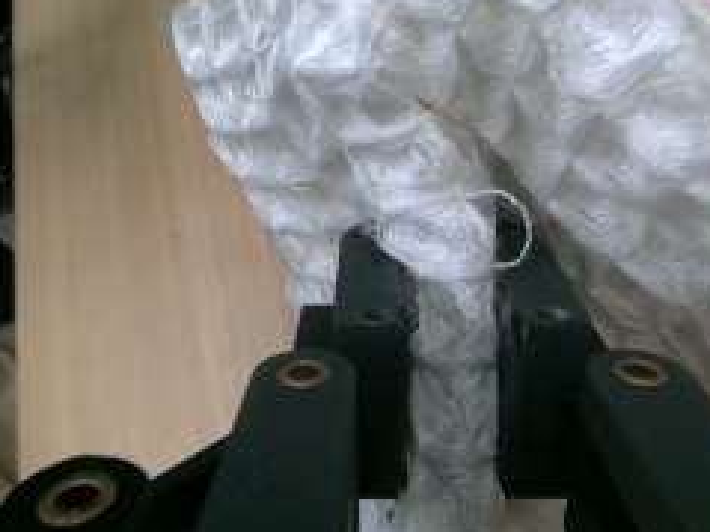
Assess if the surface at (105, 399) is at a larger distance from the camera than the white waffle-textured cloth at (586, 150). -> yes
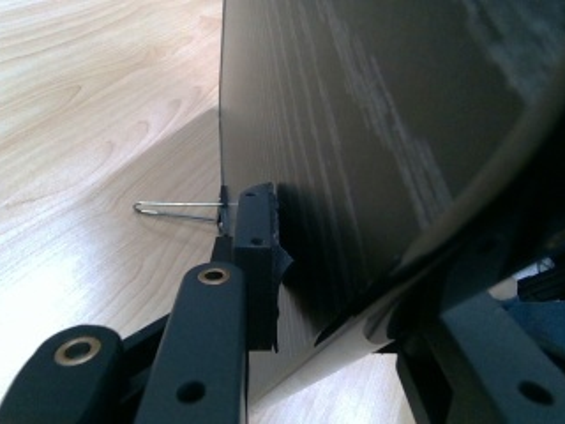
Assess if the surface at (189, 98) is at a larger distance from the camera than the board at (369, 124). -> yes
